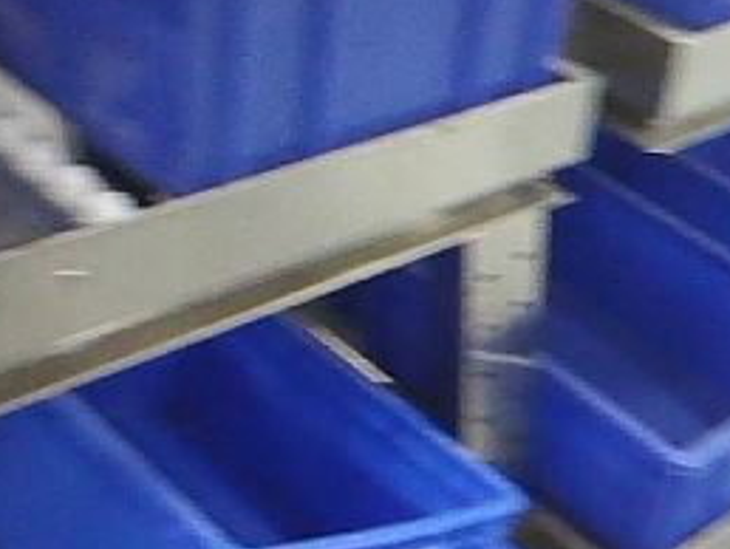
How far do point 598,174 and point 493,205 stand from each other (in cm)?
74.8

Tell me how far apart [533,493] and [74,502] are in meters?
0.547

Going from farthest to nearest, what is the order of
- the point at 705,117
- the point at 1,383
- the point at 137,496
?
the point at 705,117, the point at 137,496, the point at 1,383

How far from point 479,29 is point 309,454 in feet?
1.577

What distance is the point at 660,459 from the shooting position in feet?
4.127

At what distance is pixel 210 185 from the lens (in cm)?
83.9

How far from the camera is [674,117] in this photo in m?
1.156

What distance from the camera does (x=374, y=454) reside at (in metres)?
1.188

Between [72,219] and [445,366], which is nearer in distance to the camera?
[72,219]

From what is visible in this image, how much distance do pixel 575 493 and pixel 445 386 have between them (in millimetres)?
201

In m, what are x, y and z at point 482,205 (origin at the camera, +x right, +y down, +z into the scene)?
(0.086, -0.051, 1.036)

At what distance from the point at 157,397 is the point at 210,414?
0.204 feet

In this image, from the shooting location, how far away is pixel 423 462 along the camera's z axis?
114.4cm

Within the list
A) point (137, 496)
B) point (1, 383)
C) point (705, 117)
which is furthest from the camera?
point (705, 117)

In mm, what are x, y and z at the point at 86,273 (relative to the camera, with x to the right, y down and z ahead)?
(-152, 0, 769)

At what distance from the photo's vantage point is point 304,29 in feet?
2.632

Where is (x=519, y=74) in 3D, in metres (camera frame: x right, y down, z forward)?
(0.106, -0.137, 0.972)

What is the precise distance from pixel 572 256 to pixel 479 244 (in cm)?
64.9

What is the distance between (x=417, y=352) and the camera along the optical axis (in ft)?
4.187

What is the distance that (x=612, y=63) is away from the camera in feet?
3.878

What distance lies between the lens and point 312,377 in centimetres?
122.6

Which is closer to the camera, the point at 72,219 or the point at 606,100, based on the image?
the point at 72,219

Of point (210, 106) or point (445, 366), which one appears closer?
point (210, 106)
